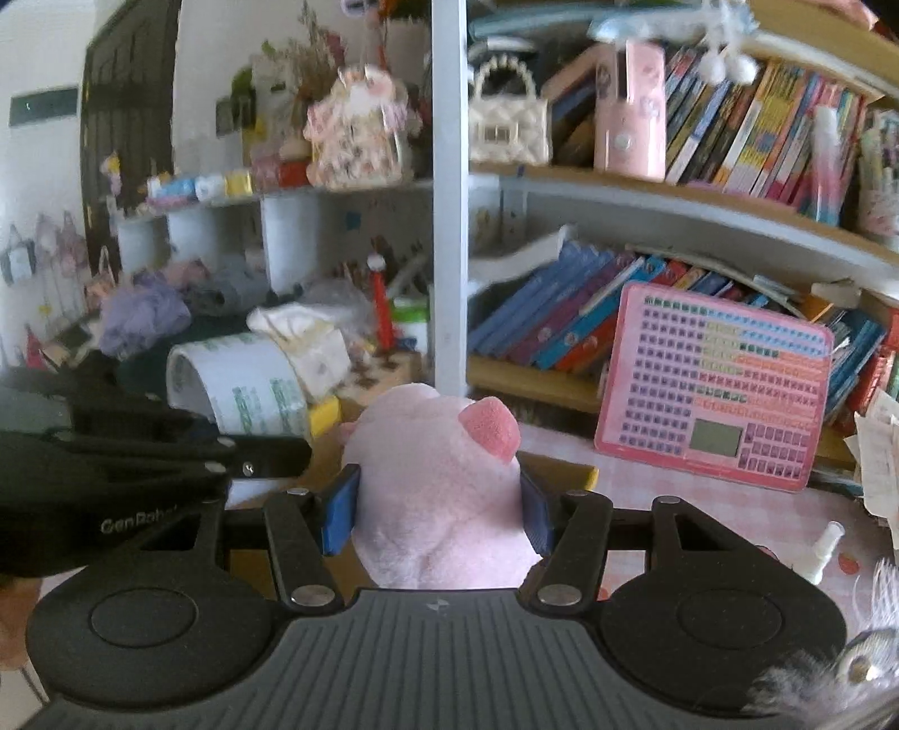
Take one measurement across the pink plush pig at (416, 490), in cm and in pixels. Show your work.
True size ≈ 4.8 cm
Edges: (358, 497), (520, 479)
Apparent size = √((520 - 358)² + (497 - 479)²) = 163 px
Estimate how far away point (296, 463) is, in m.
0.17
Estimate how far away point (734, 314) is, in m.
0.42
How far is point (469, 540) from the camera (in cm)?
10.9
